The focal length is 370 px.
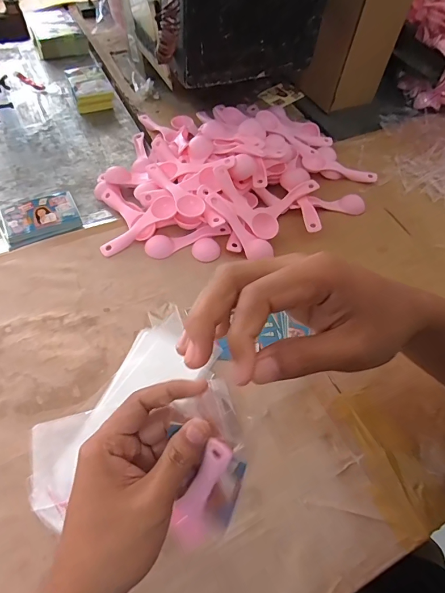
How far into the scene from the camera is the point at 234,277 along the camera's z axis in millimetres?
208

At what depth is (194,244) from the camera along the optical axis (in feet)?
1.56

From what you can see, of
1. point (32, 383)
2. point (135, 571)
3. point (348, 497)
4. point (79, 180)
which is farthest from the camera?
point (79, 180)

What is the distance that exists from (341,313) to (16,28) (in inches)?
28.44

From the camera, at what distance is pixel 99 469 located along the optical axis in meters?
0.24

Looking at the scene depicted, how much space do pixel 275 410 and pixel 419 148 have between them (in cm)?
51.4

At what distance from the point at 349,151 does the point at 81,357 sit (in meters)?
0.52

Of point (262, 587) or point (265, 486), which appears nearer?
point (262, 587)

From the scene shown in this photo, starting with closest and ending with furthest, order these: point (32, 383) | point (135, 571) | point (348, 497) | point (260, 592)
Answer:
point (135, 571)
point (260, 592)
point (348, 497)
point (32, 383)

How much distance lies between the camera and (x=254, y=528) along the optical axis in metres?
0.31

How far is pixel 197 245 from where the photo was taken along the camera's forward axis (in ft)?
1.55

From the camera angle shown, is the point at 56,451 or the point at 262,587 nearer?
the point at 262,587

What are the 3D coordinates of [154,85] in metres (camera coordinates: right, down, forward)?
(-0.126, -0.390, 0.686)

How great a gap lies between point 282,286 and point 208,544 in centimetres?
24.2

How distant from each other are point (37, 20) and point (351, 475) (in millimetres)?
1085

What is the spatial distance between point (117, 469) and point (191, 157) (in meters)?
0.41

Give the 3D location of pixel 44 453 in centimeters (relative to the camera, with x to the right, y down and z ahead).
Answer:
(-15.8, 13.9, 32.9)

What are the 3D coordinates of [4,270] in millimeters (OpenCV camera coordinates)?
(-260, -31, 442)

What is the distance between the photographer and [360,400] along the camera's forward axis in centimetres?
37.8

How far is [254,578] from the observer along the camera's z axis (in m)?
0.29

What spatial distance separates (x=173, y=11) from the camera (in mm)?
412

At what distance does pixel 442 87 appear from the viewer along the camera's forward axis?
658 millimetres

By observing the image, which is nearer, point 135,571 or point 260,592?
point 135,571
